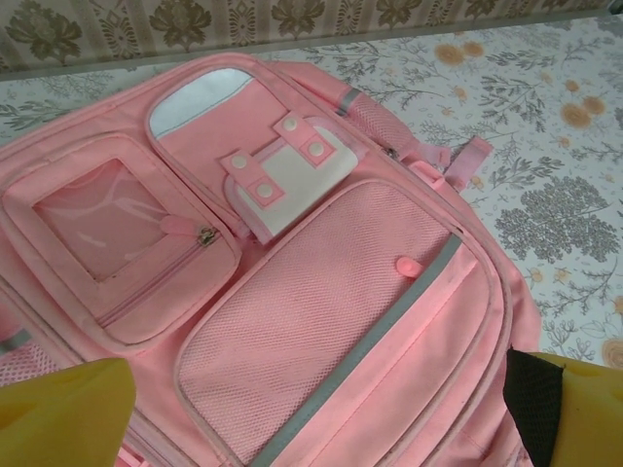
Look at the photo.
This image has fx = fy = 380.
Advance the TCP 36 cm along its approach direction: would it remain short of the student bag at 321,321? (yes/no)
no

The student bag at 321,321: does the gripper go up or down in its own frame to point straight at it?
down

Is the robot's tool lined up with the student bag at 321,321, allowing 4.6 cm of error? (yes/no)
no

